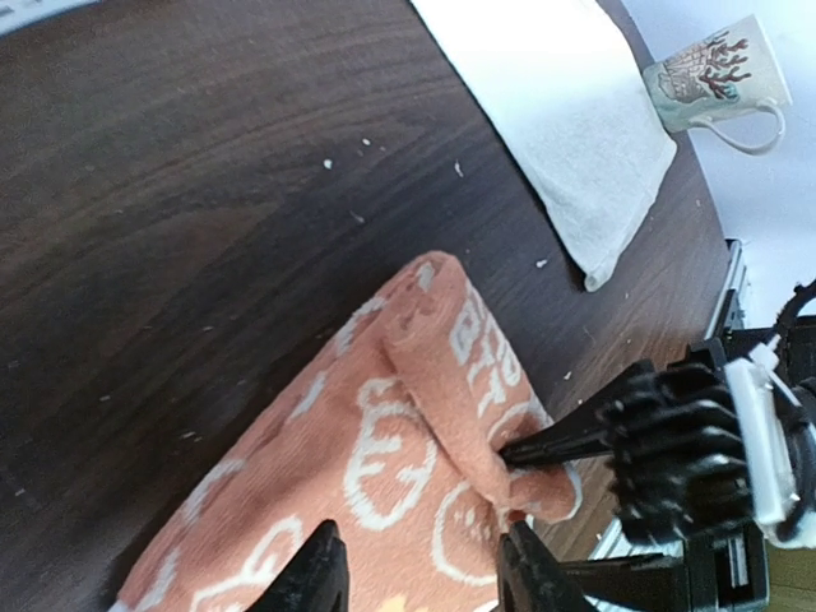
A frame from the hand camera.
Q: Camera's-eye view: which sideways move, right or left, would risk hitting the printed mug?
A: right
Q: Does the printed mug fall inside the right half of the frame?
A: yes
